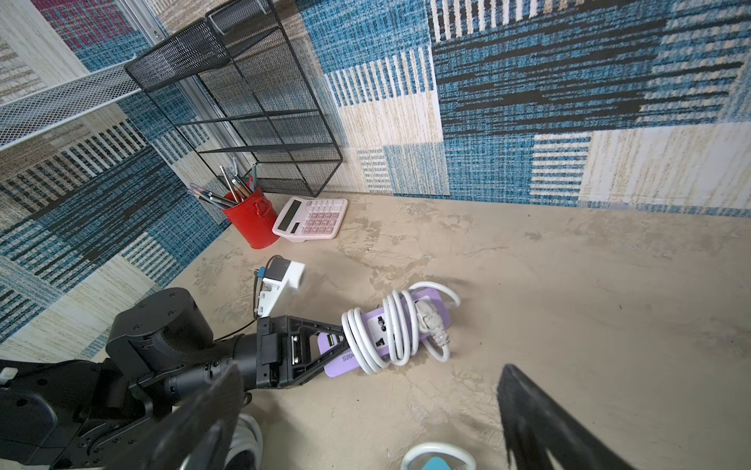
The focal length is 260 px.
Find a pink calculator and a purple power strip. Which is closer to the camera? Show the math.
Pink calculator: at (309, 219), depth ~ 59.6 cm
Purple power strip: at (342, 364), depth ~ 30.0 cm
Depths: 30.0 < 59.6
Closer to the camera: purple power strip
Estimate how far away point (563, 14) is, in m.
0.306
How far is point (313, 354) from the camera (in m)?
0.307
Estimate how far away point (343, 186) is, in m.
0.686
